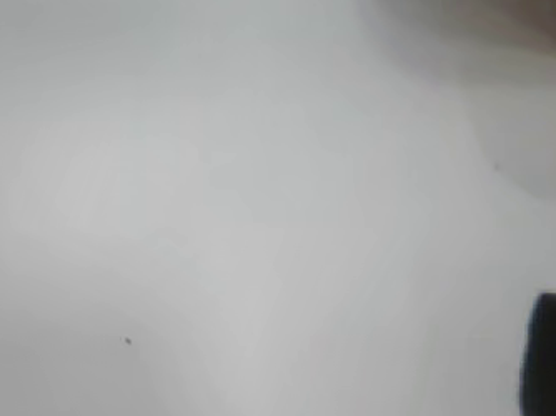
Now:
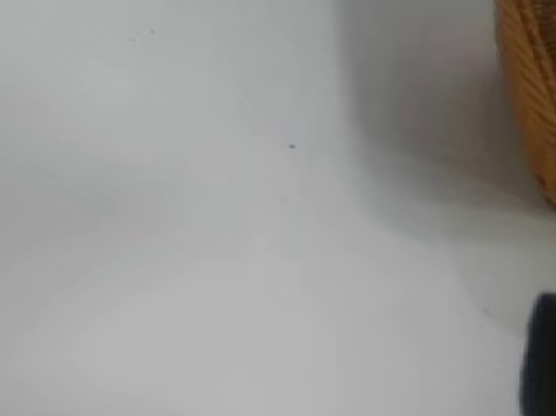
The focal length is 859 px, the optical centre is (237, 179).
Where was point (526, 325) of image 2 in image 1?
[540, 181]
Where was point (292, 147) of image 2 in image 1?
out of view
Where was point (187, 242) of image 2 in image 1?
[170, 81]
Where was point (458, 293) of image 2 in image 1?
[469, 145]
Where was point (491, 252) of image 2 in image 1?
[509, 97]
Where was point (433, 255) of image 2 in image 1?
[444, 100]
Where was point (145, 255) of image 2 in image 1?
[123, 97]
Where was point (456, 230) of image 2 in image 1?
[472, 71]
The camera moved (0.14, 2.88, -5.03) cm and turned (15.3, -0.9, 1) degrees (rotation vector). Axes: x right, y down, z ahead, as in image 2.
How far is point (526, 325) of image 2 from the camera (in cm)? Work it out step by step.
Same point in image 1: (540, 181)
Lens distortion: small
Without the rotation = (540, 181) rotated by (-15.3, 0.9, -1) degrees = (569, 411)
Disparity in y = 411 - 325 = 86 px
Pixels from centre = 411 - 179 = 232 px
Depth = (focal length * move down - pixels from centre * move ahead) / disparity = (859 * 2.88 - 232 * (-5.03)) / 86 = (2473.92 - (-1166.96)) / 86 = 3640.88 / 86 = 42.3 cm
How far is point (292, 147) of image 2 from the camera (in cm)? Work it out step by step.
Same point in image 1: out of view, so can't triangulate
Depth: about 48.3 cm
